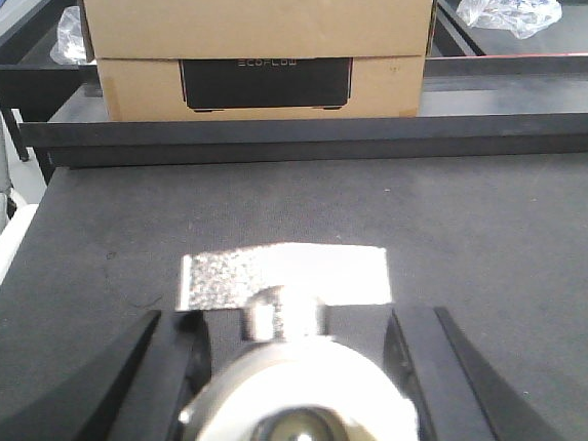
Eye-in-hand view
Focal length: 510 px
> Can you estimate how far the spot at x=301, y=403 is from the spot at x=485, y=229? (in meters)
0.658
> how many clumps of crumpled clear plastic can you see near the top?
there are two, one on the left and one on the right.
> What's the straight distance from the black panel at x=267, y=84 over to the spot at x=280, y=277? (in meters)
0.662
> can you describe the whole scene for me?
a dark flat surface fills most of the view, with a black rail running across it and a tan cardboard box behind the rail. there's crumpled clear plastic on either side of the box. in the foreground, a blurry white and metallic object sits between two dark gripper fingers, with a pale rectangular piece just beyond it.
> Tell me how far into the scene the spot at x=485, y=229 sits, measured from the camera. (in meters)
0.691
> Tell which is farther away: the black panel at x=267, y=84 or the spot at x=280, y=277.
black panel
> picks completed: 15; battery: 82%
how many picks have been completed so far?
15 picks have been completed.
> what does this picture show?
it shows a gripper's view of a blurry white and metallic object over a dark surface, with a cardboard box behind a black rail.
